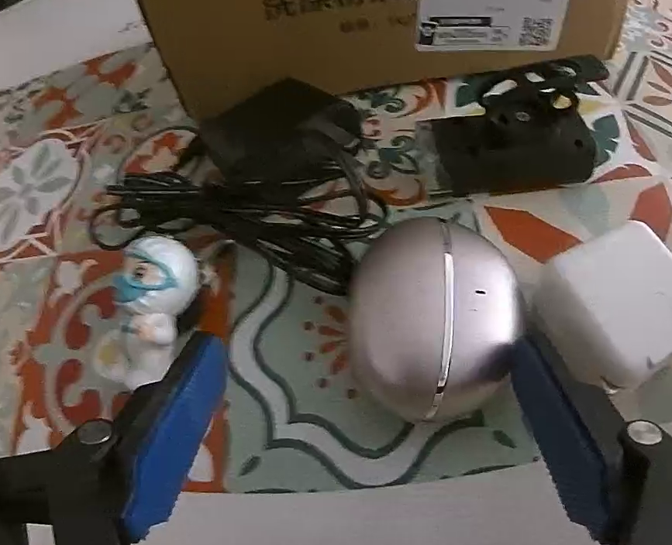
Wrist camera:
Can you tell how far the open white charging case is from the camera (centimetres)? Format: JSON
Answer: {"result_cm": null}
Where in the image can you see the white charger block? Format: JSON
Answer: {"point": [619, 308]}
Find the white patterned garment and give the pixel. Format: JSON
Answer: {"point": null}
